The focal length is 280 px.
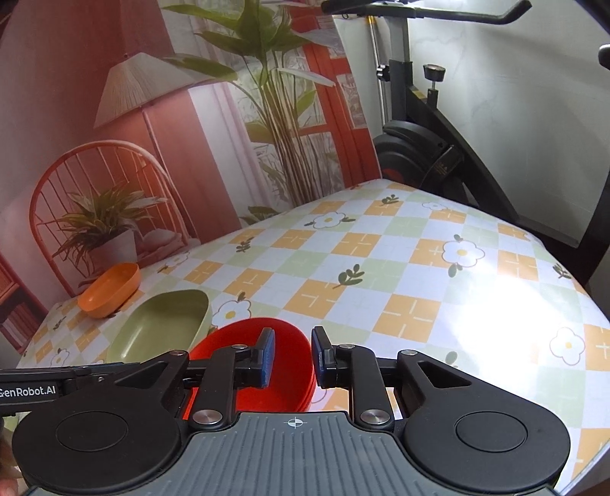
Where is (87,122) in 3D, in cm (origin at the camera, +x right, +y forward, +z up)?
(-45.6, 45.3, 32.2)

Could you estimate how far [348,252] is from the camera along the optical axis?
1.275ft

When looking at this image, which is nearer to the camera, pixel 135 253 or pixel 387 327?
pixel 387 327

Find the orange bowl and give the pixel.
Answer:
(111,289)

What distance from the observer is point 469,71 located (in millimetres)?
601

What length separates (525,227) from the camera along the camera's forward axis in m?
0.463

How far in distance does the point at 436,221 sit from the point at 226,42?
0.579 metres

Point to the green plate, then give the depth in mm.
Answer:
(164, 324), 369 mm

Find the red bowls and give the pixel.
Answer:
(228, 339)

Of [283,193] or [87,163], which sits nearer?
[87,163]

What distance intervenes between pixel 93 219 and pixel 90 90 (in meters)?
0.319

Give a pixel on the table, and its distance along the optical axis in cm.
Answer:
[419, 267], 32.0 cm

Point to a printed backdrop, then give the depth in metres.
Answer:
(190, 133), 0.568 metres

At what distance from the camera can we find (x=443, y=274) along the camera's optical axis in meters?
0.296

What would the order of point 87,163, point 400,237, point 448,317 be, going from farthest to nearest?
point 87,163 → point 400,237 → point 448,317

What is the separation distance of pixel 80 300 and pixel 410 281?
1.973 feet

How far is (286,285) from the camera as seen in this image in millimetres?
372

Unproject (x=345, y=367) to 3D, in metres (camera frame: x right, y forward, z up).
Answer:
(0.018, 0.092, -0.035)

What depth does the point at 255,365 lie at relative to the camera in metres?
0.093

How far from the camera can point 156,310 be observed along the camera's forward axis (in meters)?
0.382

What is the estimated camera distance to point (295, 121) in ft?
2.046

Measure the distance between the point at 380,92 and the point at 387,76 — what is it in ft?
1.128
